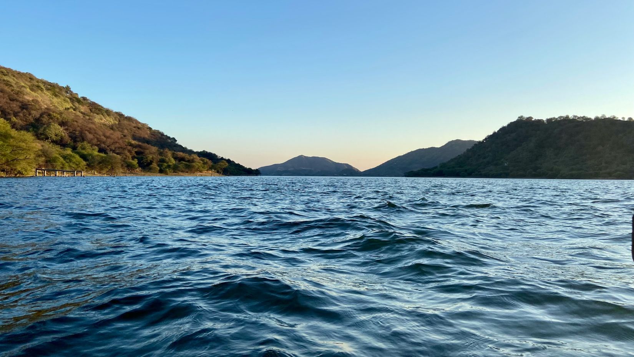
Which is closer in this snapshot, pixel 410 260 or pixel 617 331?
pixel 617 331

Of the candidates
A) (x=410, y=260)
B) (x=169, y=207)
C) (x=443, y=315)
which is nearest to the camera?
(x=443, y=315)

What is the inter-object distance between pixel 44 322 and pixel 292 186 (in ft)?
217

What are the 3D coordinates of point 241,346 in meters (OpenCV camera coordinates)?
(-0.95, 2.12, 4.44)

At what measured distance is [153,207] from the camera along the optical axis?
24344 millimetres

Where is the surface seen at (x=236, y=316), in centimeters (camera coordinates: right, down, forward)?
(-127, 218, 554)

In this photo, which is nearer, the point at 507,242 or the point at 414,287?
the point at 414,287

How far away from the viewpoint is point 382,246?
37.9 feet

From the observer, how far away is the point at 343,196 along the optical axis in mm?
39000

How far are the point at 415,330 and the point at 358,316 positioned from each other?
0.92 metres

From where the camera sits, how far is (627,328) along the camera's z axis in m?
5.20

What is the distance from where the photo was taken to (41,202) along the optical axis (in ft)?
78.9

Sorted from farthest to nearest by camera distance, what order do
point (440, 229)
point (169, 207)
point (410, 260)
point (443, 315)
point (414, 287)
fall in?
point (169, 207) > point (440, 229) > point (410, 260) > point (414, 287) > point (443, 315)

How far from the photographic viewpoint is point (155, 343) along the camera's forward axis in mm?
4543

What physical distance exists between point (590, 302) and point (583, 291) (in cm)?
72

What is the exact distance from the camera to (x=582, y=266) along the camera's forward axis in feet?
29.5

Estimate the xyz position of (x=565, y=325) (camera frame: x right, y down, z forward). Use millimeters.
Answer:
(3796, 2244, 5379)

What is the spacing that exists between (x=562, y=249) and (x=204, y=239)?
1203 centimetres

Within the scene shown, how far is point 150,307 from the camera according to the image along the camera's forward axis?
5.86 metres

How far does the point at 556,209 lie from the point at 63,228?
2865cm

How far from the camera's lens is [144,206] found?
24.4m

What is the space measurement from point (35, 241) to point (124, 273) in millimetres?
5379

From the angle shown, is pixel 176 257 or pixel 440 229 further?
pixel 440 229
